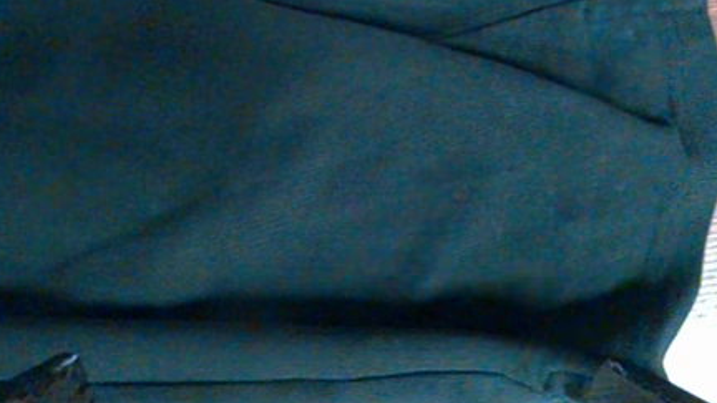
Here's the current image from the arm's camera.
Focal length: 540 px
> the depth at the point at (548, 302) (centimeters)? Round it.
The point at (548, 302) appears at a camera distance of 21 centimeters.
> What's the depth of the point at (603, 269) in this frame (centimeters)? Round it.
The camera is separated from the point at (603, 269) by 21 centimeters.
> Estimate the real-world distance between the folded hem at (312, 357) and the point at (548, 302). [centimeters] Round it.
As the crow flies, the folded hem at (312, 357) to the point at (548, 302) is 9 centimeters.
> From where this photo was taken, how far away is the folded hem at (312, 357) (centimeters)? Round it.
Seen from the camera, the folded hem at (312, 357) lies at a depth of 21 centimeters.
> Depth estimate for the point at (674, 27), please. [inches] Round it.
The estimated depth of the point at (674, 27) from the camera is 8 inches.
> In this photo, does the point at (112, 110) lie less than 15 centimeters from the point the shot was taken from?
No
